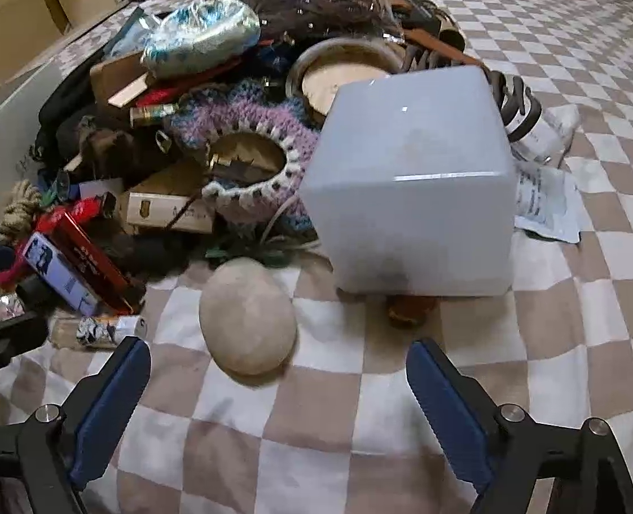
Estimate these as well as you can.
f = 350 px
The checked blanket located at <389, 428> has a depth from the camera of 0.13 m.
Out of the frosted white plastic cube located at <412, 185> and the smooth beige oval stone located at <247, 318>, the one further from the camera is the smooth beige oval stone.
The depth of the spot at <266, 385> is 0.15 m.
